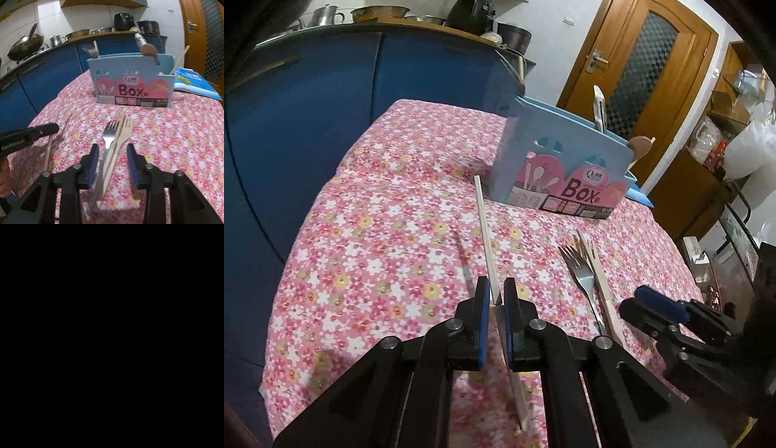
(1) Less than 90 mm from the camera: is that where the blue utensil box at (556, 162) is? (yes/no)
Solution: no
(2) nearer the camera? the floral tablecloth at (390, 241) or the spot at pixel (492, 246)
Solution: floral tablecloth at (390, 241)
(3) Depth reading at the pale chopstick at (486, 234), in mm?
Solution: 155
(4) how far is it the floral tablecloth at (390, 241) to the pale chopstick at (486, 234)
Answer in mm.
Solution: 79
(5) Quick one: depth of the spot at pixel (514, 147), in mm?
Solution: 198
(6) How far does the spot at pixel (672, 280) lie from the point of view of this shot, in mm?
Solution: 240
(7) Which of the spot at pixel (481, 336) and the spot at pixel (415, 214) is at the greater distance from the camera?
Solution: spot at pixel (415, 214)
